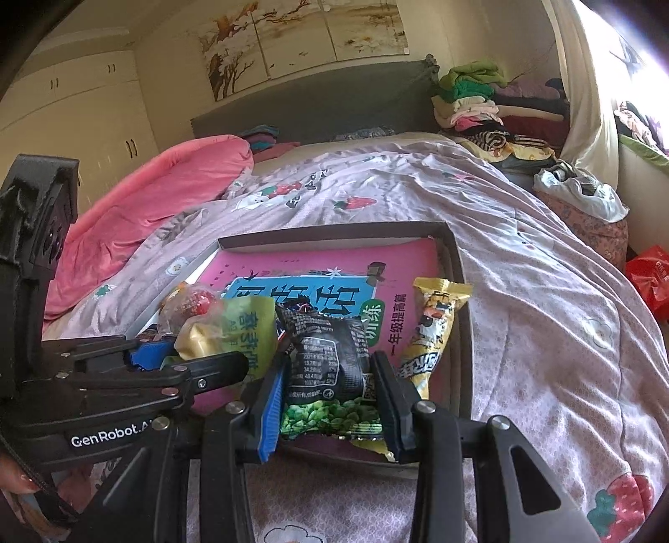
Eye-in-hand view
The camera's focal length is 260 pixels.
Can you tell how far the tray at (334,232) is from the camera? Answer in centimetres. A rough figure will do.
About 29 cm.

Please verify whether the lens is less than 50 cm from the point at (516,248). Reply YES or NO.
YES.

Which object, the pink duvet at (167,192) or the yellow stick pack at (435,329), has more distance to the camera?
The pink duvet.

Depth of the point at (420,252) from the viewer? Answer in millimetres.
About 239 mm.

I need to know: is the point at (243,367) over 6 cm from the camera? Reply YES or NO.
YES.

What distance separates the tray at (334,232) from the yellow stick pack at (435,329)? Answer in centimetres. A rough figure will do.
About 19 cm.

